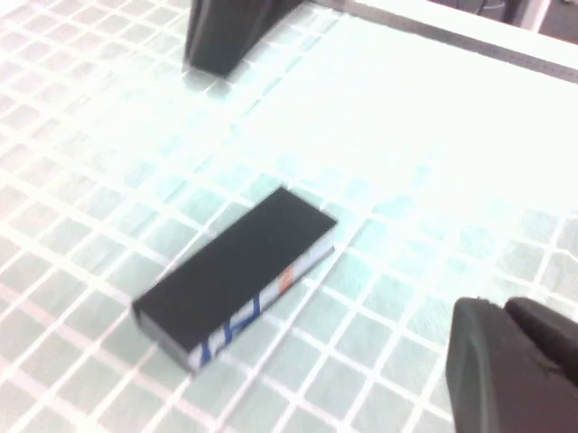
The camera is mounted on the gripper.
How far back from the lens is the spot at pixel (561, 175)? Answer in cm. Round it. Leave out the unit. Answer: 55
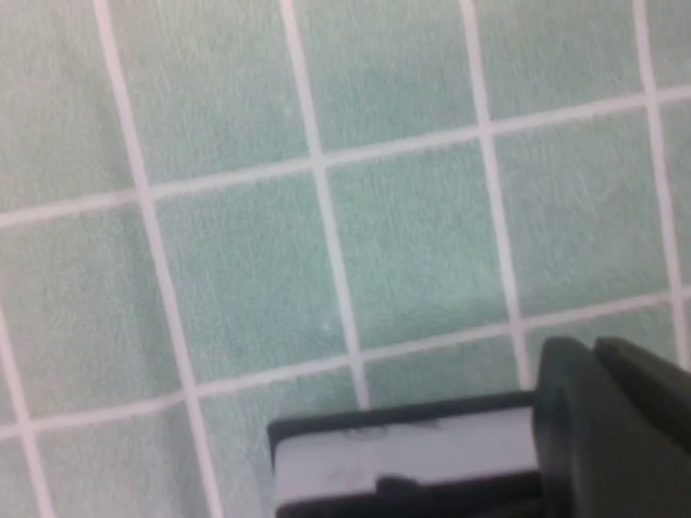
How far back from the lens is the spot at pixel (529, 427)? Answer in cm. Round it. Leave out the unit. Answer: 15
